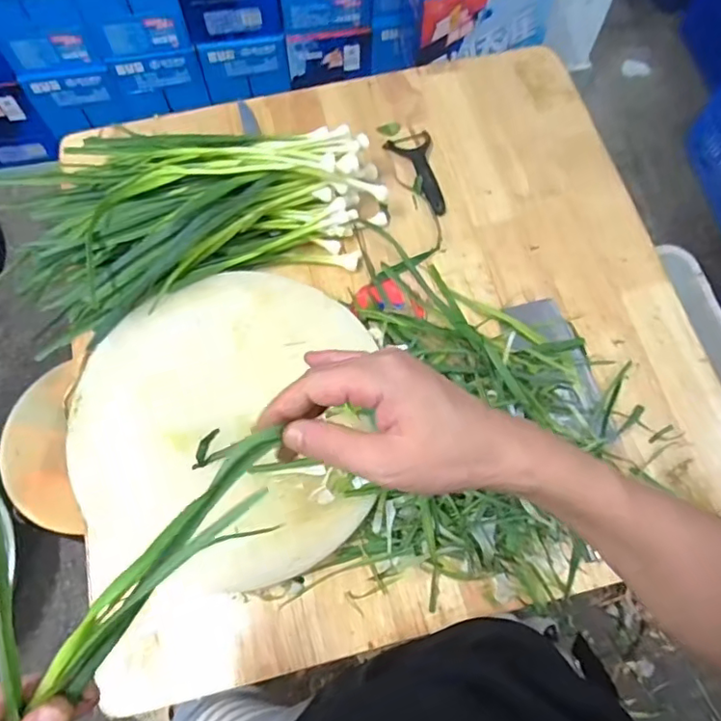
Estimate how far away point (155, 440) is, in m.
0.640
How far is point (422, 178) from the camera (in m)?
0.808
